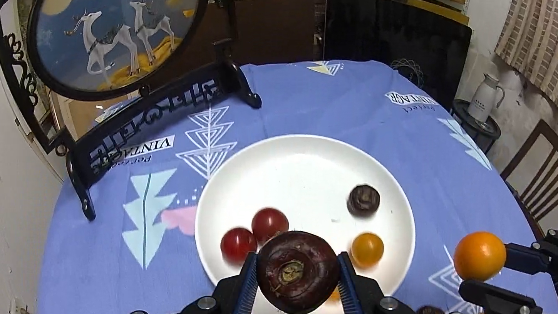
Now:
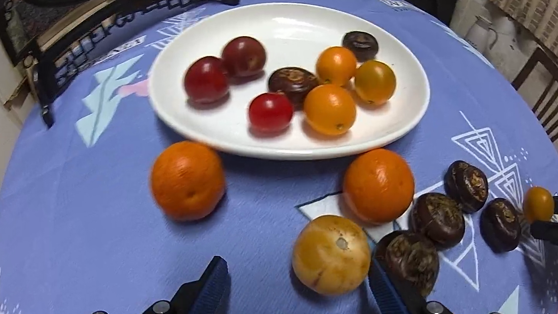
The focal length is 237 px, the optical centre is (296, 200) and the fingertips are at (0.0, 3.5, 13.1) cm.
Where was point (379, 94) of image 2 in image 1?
[370, 261]
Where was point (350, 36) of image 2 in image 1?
[357, 191]
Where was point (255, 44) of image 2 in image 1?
[280, 219]
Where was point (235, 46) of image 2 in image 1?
[263, 220]
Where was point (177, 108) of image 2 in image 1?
[220, 268]
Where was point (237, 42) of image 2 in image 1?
[265, 216]
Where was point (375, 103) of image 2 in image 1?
[367, 267]
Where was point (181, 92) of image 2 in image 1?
[221, 254]
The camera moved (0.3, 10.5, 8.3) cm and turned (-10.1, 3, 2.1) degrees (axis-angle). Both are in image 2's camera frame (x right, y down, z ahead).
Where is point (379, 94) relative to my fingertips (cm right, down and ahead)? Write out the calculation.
Match in image 1: (370, 261)
Lens distortion: too large to triangulate
Depth: about 16.5 cm
Right of the camera: about 6.5 cm
Down from the camera: about -8.3 cm
From the fingertips = (right, down, depth) - fingertips = (6.5, -8.3, 16.5) - (0.0, 3.5, 13.1) = (6.5, -11.8, 3.4) cm
Is that point where the fingertips would close? no
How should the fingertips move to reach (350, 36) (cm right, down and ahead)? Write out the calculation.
Match in image 1: (357, 191)
Lens distortion: too large to triangulate
Depth: about 20.4 cm
Right of the camera: about 5.7 cm
Down from the camera: about -17.4 cm
From the fingertips = (right, down, depth) - fingertips = (5.7, -17.4, 20.4) - (0.0, 3.5, 13.1) = (5.7, -20.9, 7.3) cm
Is that point where the fingertips would close? no
